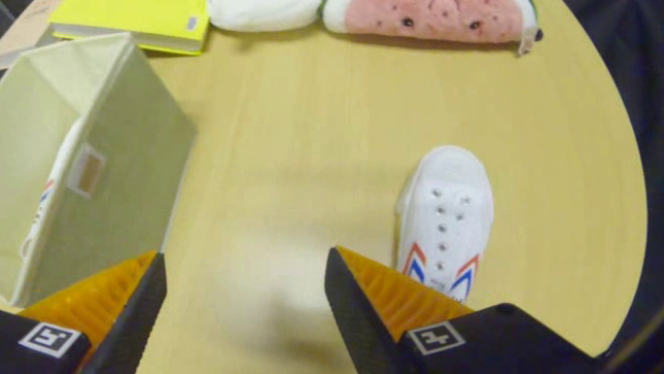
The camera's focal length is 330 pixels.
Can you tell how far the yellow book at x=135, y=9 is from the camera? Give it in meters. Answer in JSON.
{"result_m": 0.357}

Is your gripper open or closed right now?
My gripper is open.

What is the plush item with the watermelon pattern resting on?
On the wooden table.

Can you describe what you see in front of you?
A light wooden table holds a white shoe with red and blue stripes, a pale fabric box with another white item inside, a bright yellow book-like object and a watermelon-patterned plush, with my orange and black gripper fingers in the foreground.

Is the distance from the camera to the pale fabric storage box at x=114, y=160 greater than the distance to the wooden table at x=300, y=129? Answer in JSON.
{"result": false}

